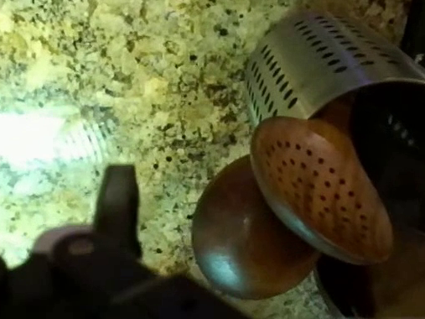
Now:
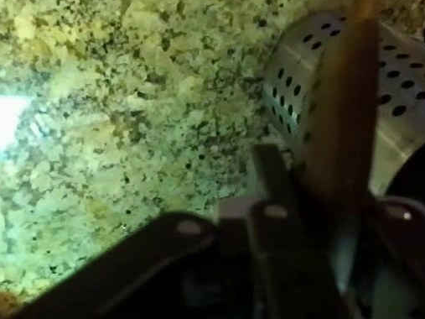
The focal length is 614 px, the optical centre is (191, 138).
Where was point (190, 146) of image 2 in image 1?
[157, 147]
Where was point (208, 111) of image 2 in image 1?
[173, 113]
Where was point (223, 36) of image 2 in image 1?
[185, 42]
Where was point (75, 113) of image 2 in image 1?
[48, 104]
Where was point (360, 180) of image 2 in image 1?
moved
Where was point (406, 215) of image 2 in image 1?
on the gripper
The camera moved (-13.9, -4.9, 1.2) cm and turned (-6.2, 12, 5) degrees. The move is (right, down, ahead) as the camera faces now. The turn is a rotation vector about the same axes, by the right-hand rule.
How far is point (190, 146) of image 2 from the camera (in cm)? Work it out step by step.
In image 1: (157, 147)
Lens distortion: small
Without the rotation = (157, 147) rotated by (6.2, -12, -5) degrees = (22, 88)
Shift in x = 22 - 190 = -168 px
Pixels from centre = 22 - 191 = -169 px
Depth = (focal length * move right - pixels from centre * move ahead) / shift = (614 * (-13.9) - (-169) * 1.2) / (-168) = (-8534.6 - (-202.8)) / (-168) = -8331.8 / (-168) = 49.6 cm
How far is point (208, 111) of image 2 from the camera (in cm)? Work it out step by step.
In image 1: (173, 113)
Lens distortion: small
Without the rotation = (173, 113) rotated by (6.2, -12, -5) degrees = (35, 52)
Shift in x = 35 - 208 = -173 px
Pixels from centre = 35 - 191 = -156 px
Depth = (focal length * move right - pixels from centre * move ahead) / shift = (614 * (-13.9) - (-156) * 1.2) / (-173) = (-8534.6 - (-187.2)) / (-173) = -8347.4 / (-173) = 48.3 cm
